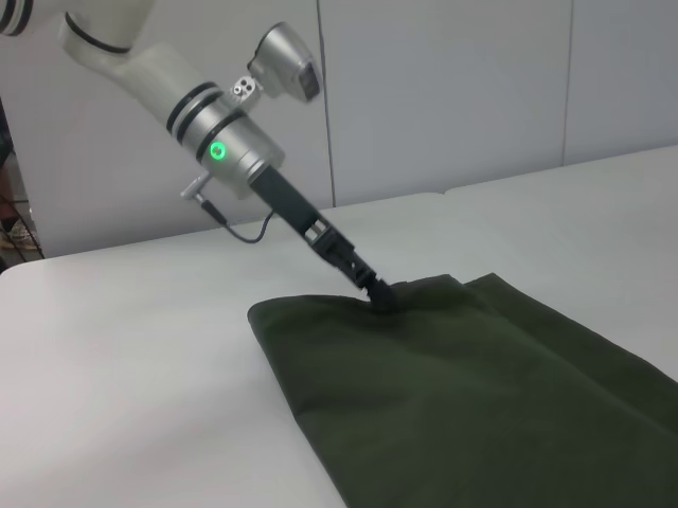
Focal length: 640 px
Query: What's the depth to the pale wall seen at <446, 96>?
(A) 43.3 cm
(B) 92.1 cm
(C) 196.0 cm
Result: B
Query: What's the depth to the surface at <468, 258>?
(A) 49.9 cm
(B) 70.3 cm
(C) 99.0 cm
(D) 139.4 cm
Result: B
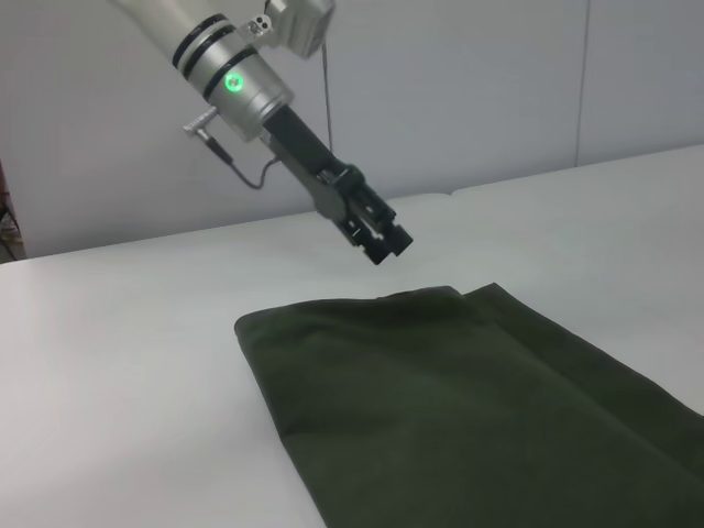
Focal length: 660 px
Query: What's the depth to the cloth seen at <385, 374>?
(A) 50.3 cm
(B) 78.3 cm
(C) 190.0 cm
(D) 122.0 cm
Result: A
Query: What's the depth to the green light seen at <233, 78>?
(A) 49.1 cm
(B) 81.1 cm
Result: A
